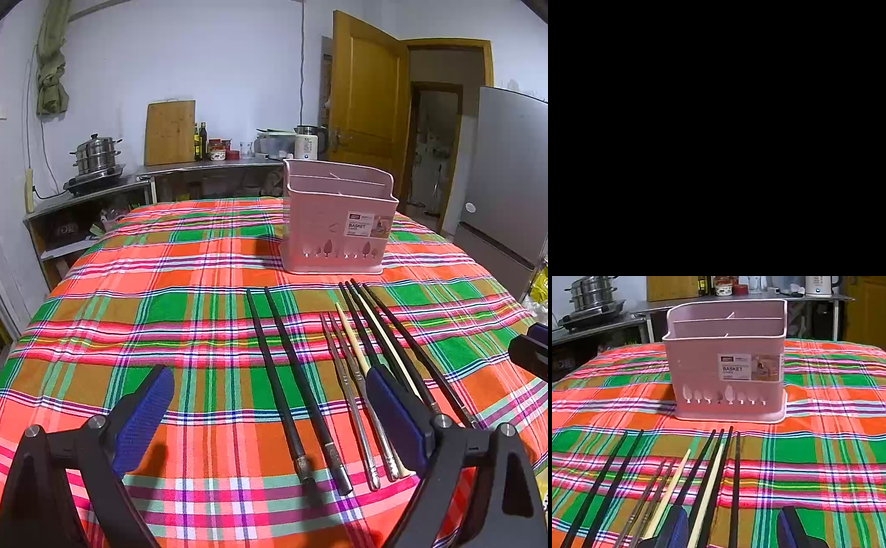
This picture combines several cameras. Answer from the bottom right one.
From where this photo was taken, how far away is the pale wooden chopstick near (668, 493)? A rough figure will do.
26 centimeters

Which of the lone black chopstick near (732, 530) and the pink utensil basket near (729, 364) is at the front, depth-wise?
the lone black chopstick

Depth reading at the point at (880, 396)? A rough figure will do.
38 centimeters

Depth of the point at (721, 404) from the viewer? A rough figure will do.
37 centimeters

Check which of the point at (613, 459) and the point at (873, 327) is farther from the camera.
the point at (873, 327)

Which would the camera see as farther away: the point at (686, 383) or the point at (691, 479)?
the point at (686, 383)

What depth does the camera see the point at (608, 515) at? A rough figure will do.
24 centimeters

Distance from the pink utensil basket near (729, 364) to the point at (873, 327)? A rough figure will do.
165 centimeters

